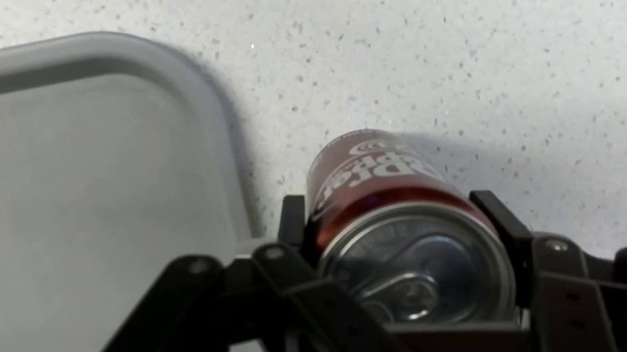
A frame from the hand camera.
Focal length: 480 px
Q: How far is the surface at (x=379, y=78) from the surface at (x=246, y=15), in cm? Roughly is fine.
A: 7 cm
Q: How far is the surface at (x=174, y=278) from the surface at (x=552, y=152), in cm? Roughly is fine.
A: 22 cm
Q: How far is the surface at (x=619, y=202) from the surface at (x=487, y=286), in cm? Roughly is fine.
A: 17 cm
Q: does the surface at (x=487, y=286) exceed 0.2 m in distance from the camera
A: no
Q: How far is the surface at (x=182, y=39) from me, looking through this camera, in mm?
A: 230 mm
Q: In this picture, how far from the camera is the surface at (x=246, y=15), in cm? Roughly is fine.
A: 23 cm
